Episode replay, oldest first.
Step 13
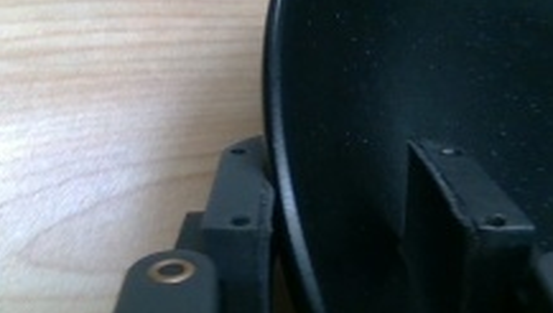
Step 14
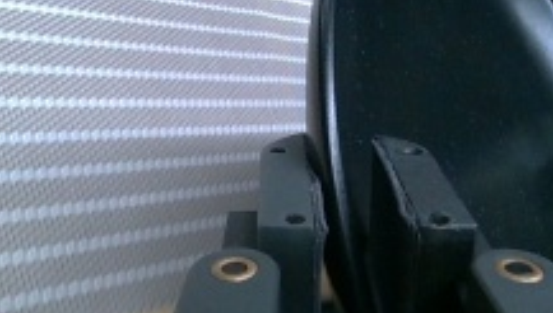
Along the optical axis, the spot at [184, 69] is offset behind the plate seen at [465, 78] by 41 millimeters.
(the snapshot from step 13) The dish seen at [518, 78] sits 185 millimeters from the camera.
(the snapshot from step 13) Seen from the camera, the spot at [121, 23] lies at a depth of 153 millimeters.
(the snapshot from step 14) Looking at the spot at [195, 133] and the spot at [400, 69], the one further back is the spot at [195, 133].
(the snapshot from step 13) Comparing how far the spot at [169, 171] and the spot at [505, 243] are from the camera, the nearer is the spot at [505, 243].
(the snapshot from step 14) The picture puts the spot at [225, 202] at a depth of 221 millimeters.
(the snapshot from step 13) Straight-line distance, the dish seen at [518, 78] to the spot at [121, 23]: 129 millimeters.
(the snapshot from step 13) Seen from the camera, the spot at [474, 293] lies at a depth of 75 millimeters.
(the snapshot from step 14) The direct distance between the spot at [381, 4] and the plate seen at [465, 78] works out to 47 millimeters.
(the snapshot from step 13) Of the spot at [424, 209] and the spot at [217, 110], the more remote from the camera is the spot at [217, 110].
